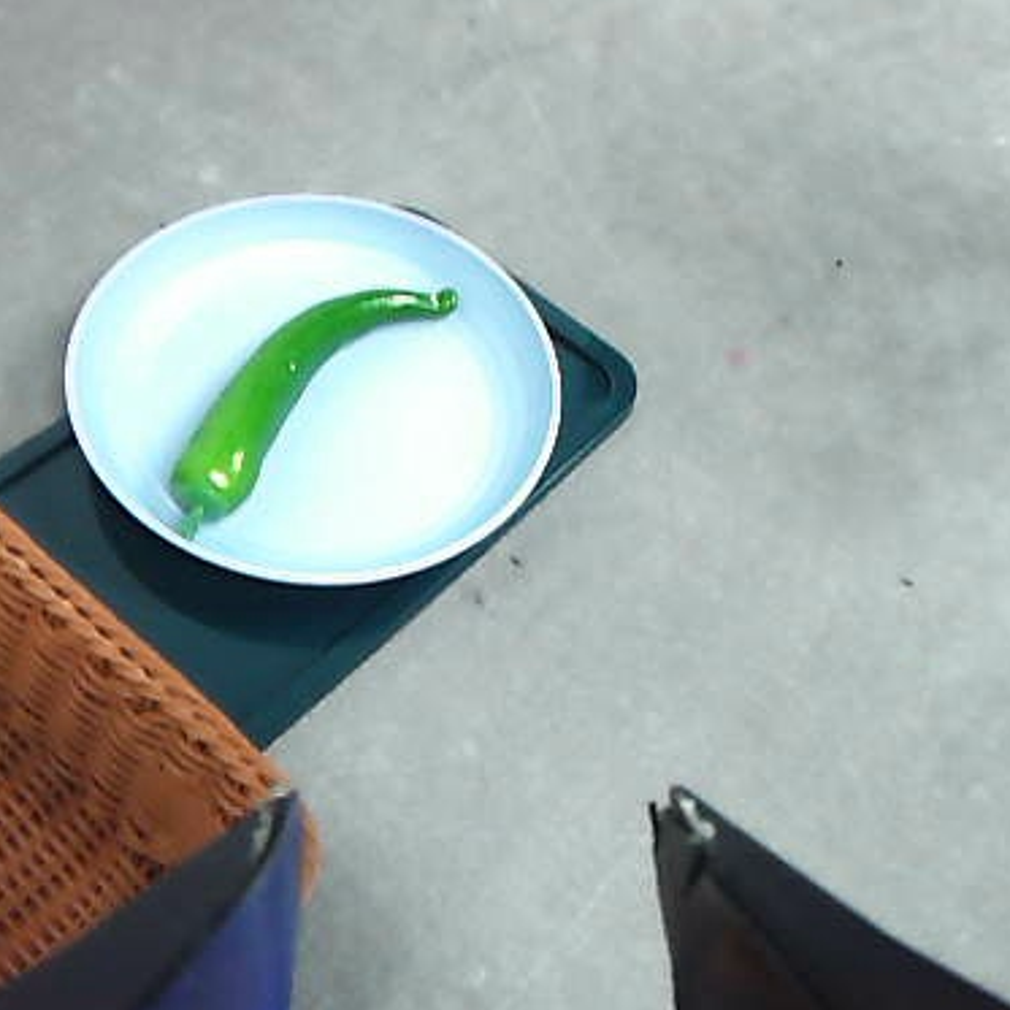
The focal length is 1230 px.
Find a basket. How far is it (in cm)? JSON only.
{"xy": [9, 764], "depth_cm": 42.2}
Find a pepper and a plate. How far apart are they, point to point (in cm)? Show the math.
Pepper: at (220, 467), depth ~ 47.6 cm
Plate: at (418, 440), depth ~ 52.3 cm
Offset across the image ~ 7.6 cm
Depth offset = 52.3 - 47.6 = 4.7 cm
Straight-line distance = sqrt(offset across the image**2 + depth offset**2) = sqrt(7.6**2 + 4.7**2) = 8.9 cm
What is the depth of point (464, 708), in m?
0.466
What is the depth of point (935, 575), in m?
0.523
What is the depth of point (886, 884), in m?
0.448
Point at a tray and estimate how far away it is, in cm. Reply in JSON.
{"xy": [266, 648], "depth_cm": 46.7}
